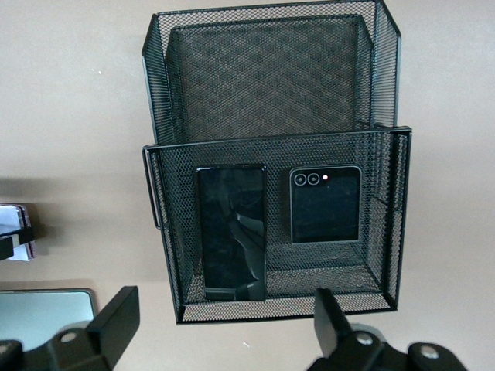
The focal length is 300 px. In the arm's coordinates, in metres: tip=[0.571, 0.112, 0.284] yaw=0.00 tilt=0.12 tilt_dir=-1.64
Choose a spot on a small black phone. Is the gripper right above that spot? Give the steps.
Small black phone: pixel (233, 191)
Going straight down, the gripper lands at: (238, 210)
Offset right in the picture ≈ -0.006 m
Offset up in the picture ≈ 0.020 m
Picture right, in the arm's axes = (cos(yaw), sin(yaw)) = (cos(0.00), sin(0.00)) = (1.000, 0.000)
Picture up, in the arm's axes = (-sin(yaw), cos(yaw)) = (0.000, 1.000)
Move = offset right · picture right + offset up · picture up = -0.006 · (1.000, 0.000) + 0.020 · (0.000, 1.000) = (-0.006, 0.020) m
Target = tip + move = (0.571, 0.112) + (-0.006, 0.020) = (0.565, 0.132) m
Distance to move = √((-0.006)² + 0.020²) = 0.021 m
Lined up (within 0.02 m)? 0.021 ≥ 0.02, so no
